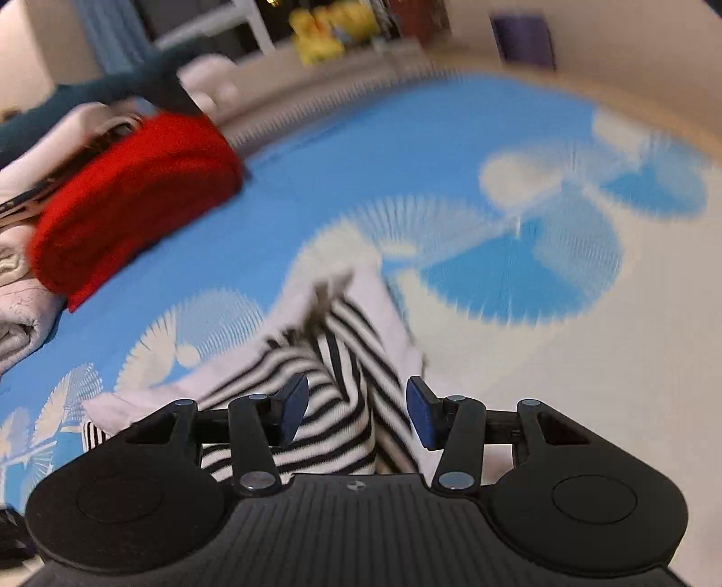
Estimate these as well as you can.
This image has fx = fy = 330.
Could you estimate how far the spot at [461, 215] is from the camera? ~43.5 centimetres
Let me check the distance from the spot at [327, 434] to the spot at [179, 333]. ~33.1 centimetres
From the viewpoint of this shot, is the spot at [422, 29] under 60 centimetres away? No
